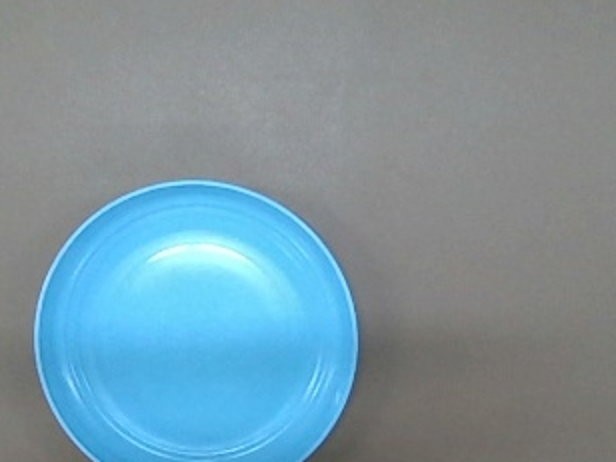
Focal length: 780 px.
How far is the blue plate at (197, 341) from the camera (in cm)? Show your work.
Real size ≈ 19.7 cm
Opposite edges: (82, 226), (309, 453)
Size in the image = √((309 − 82)² + (453 − 226)²) = 321 px
Distance from the camera = focal length × real size ÷ size in the image = 780 × 19.7 ÷ 321 = 47.9 cm
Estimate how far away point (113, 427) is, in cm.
49.8
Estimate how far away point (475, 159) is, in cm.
47.3
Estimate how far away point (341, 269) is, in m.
0.488
